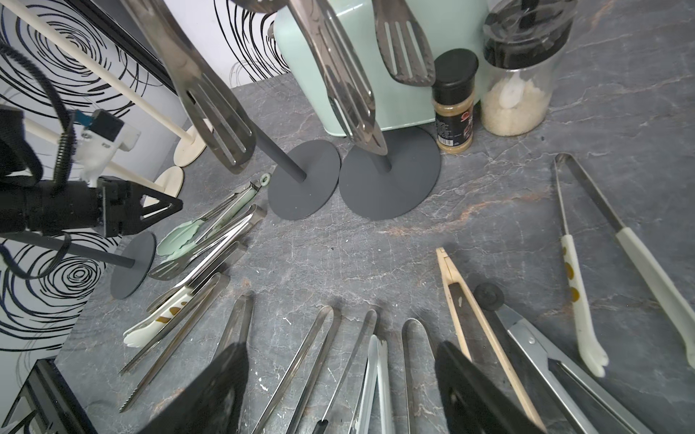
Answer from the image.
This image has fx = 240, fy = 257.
**Question:** Pulling the spice jar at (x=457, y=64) to centre it in the picture: is the leading edge its left or right side?
**Answer:** Left

**Question:** If the spice jar slid sideways at a constant speed, which way, left or right, would get it out of the photo sooner?
**Answer:** Right

